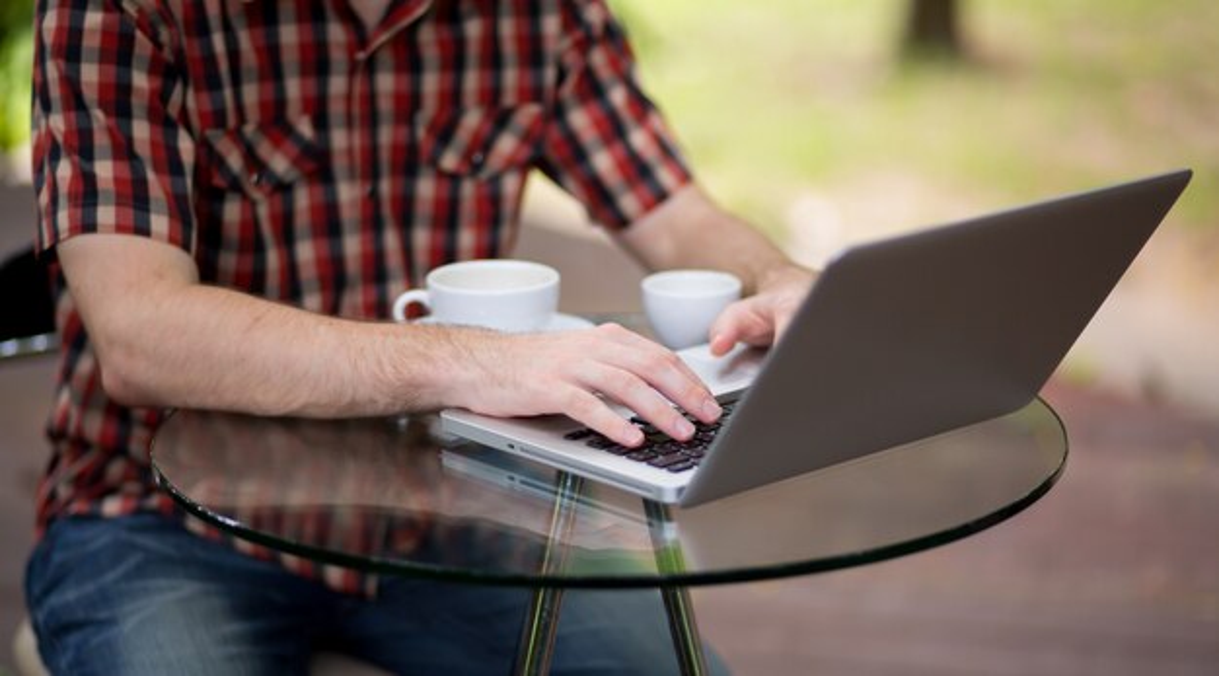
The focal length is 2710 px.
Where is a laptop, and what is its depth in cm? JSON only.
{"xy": [879, 351], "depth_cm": 156.5}
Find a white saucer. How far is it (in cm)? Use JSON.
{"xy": [550, 326], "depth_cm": 191.3}
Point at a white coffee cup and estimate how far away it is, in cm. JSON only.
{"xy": [487, 295], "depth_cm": 185.9}
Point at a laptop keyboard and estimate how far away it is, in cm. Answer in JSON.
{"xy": [661, 443], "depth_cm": 166.8}
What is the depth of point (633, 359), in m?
1.698
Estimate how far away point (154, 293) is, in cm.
186.2
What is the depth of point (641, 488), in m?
1.604
